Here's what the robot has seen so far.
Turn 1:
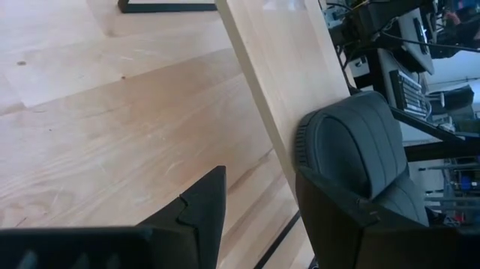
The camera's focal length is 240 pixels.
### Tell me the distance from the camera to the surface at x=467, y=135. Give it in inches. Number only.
20.9

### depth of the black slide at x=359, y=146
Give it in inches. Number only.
8.3

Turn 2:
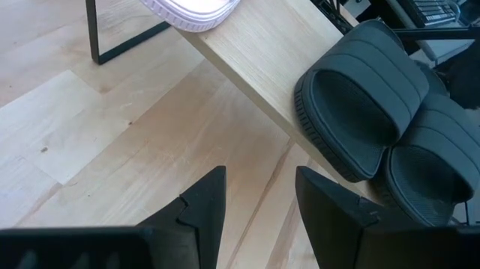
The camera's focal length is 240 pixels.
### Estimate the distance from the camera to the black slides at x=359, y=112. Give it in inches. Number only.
7.8

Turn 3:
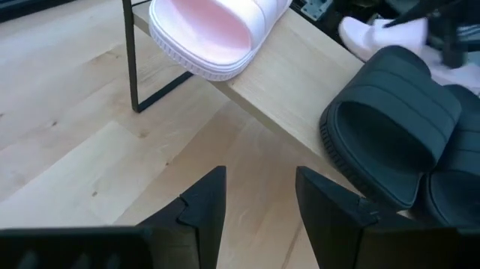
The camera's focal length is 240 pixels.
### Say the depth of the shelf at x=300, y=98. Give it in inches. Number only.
9.6

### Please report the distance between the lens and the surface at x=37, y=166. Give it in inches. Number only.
10.1

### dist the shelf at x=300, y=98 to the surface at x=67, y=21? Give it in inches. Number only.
14.8

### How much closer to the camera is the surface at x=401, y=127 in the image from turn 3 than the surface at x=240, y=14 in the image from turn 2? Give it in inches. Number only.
1.6

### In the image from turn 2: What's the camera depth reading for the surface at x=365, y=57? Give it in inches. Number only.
8.2

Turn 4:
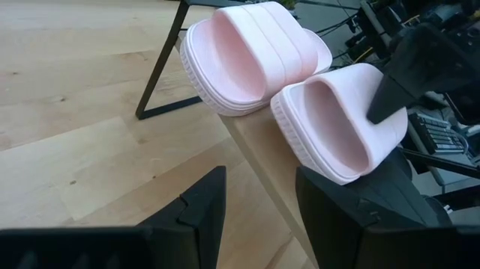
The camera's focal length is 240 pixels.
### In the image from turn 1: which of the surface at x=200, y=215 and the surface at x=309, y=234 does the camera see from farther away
surface at x=309, y=234

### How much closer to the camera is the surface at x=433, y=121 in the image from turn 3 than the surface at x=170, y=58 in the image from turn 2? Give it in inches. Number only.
6.0

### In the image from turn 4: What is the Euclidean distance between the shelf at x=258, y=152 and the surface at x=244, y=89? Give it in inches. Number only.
2.4

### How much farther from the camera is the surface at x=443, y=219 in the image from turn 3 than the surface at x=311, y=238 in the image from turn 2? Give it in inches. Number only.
3.8

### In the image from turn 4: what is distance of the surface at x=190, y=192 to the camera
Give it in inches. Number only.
3.1

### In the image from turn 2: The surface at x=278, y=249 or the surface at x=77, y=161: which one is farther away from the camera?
surface at x=278, y=249

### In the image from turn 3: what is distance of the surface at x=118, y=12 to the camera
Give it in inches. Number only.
16.4

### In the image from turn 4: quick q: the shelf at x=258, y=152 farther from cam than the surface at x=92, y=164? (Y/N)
N

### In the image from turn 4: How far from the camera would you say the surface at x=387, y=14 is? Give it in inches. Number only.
36.1

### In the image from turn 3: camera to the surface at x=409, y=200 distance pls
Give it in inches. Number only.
7.0

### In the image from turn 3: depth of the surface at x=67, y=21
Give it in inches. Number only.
14.6

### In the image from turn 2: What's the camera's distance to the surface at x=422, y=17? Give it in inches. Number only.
30.6

